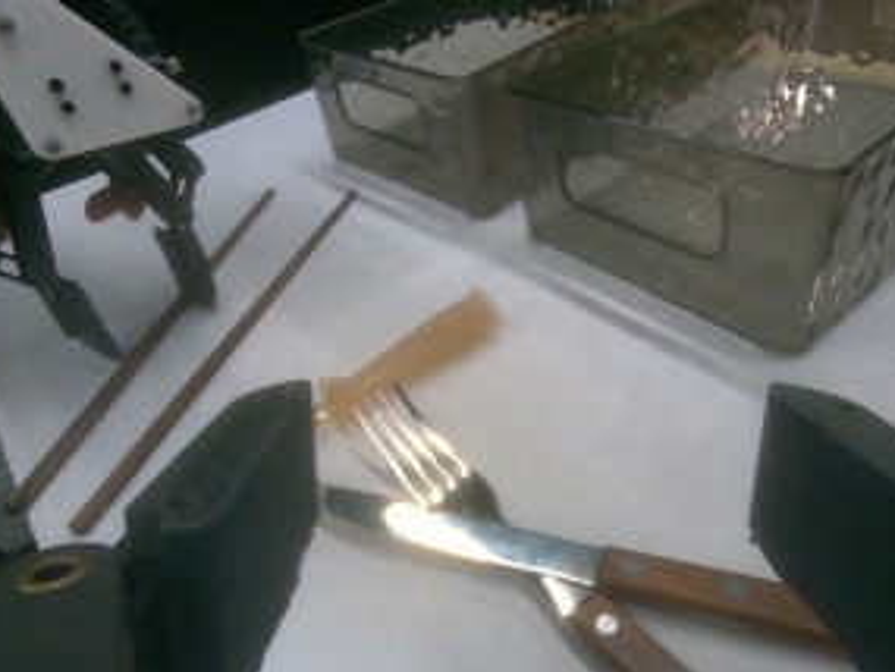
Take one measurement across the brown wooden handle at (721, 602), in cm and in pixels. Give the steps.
Real span: about 1.3 cm
Opposite edges: (717, 621), (729, 572)
Span in pixels = sqrt((729 - 717)^2 + (621 - 572)^2) = 50 px
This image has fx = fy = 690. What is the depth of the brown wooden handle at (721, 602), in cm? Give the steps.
Depth = focal length * real span / span in pixels = 690 * 1.3 / 50 = 17.9 cm
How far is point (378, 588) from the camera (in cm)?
21.2
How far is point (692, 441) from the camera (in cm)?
23.7
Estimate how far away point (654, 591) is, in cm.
18.6
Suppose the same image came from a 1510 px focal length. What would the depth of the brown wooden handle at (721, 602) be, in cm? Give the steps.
Depth = focal length * real span / span in pixels = 1510 * 1.3 / 50 = 39.3 cm
